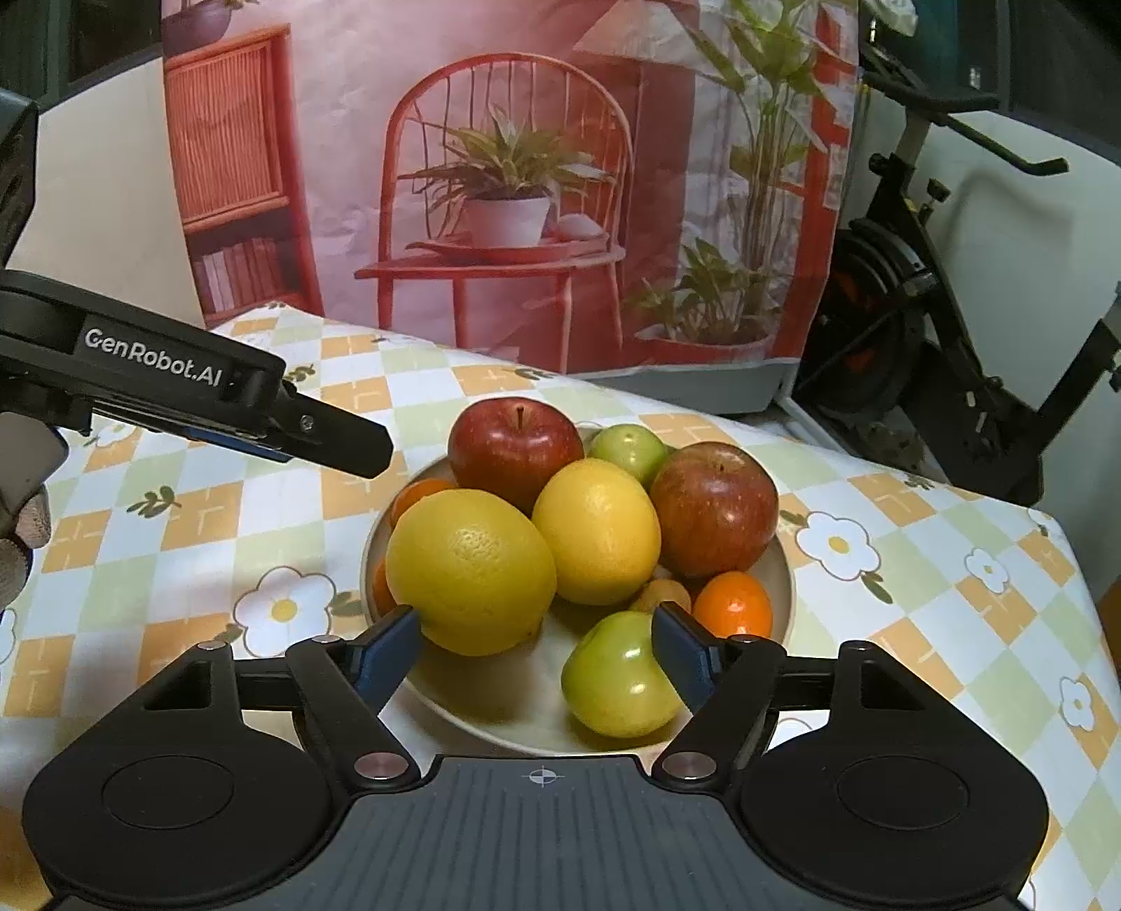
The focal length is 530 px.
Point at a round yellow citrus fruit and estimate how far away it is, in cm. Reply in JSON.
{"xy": [469, 561], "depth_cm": 16.2}
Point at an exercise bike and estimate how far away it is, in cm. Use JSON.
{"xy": [874, 361], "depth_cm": 97.8}
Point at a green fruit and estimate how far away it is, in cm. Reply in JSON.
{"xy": [616, 691], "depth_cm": 16.3}
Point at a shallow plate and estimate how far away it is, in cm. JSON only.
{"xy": [504, 697], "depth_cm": 19.7}
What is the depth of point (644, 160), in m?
0.744
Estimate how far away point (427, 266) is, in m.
0.782
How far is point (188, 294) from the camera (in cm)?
90.0
